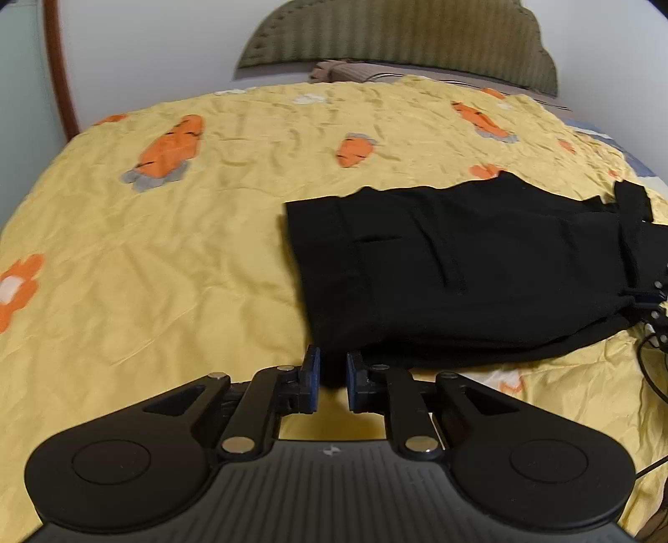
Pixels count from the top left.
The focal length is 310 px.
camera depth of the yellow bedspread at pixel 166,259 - 0.22 m
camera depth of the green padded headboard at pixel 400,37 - 1.09 m
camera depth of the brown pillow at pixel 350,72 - 0.99 m
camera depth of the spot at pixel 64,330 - 0.17 m
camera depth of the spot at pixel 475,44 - 1.18 m
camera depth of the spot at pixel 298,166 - 0.33 m
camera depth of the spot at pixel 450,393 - 0.08 m
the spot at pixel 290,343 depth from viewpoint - 0.19 m
